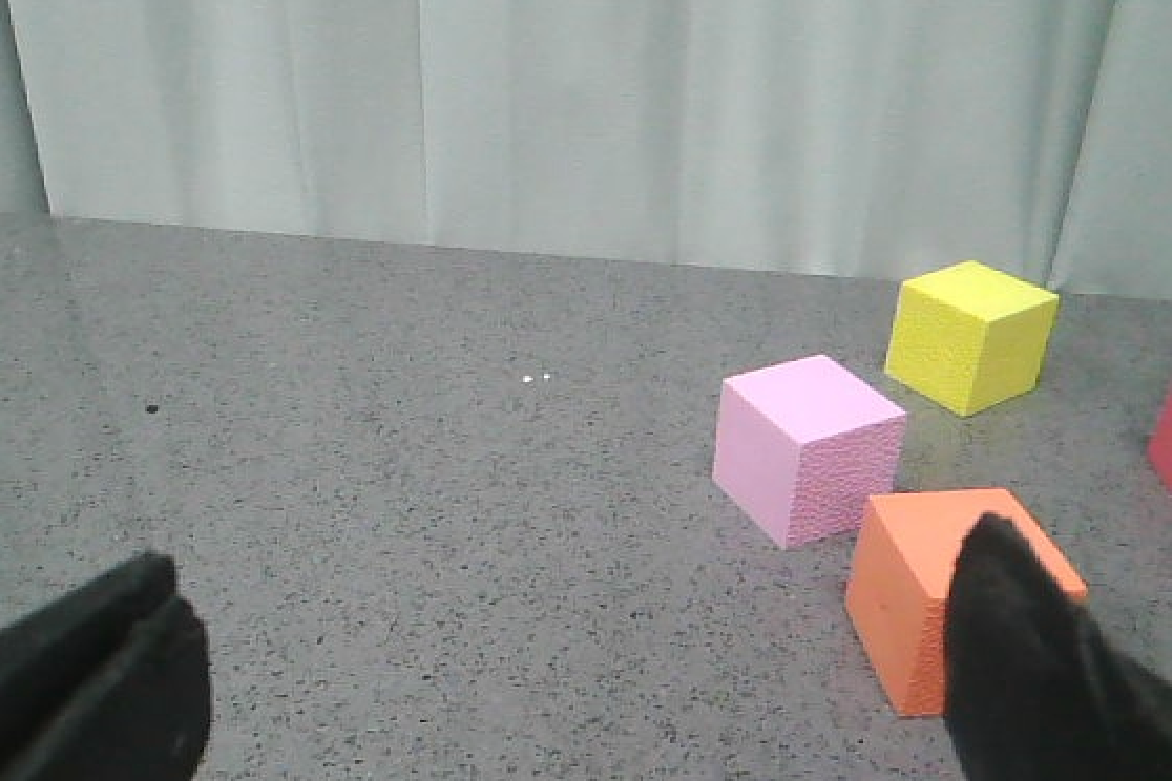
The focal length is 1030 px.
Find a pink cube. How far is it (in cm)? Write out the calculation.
Pixel: (805, 435)
Opposite edges: (739, 505), (862, 382)
Span in the image = sqrt((862 - 739)**2 + (505 - 382)**2) = 174 px
True span ~ 8.1 cm
Depth = focal length * true span / span in the image = 1030 * 8.1 / 174 = 47.9 cm
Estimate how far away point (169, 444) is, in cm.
52.9
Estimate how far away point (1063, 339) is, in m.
0.664
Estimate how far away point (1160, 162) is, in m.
0.667
